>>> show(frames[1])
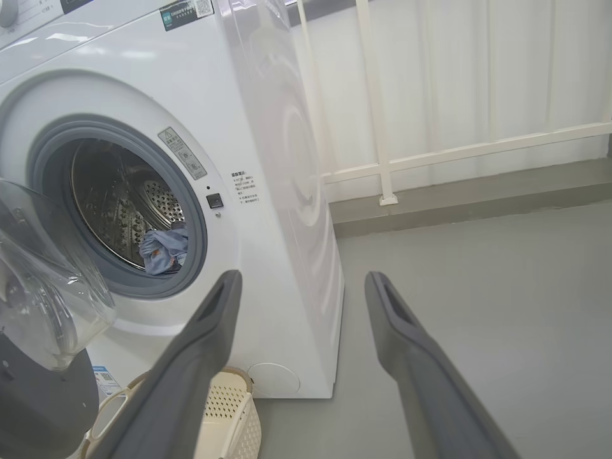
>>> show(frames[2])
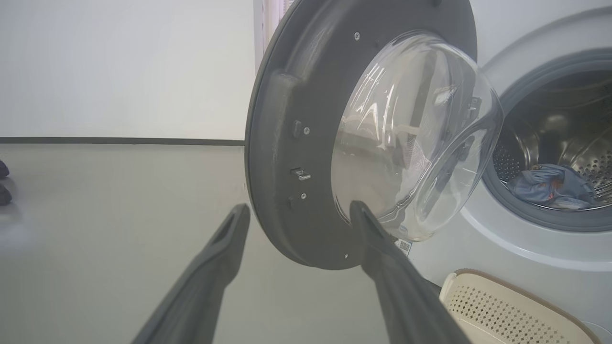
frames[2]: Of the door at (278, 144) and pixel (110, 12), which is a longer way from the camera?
pixel (110, 12)
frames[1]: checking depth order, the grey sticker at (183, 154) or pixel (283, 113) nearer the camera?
grey sticker at (183, 154)
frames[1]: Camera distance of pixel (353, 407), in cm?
61.2
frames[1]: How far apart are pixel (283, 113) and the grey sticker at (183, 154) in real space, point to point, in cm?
19.9
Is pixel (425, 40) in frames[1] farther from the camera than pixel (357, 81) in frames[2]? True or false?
True.
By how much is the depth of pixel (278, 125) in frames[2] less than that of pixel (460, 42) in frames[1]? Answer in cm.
99.6
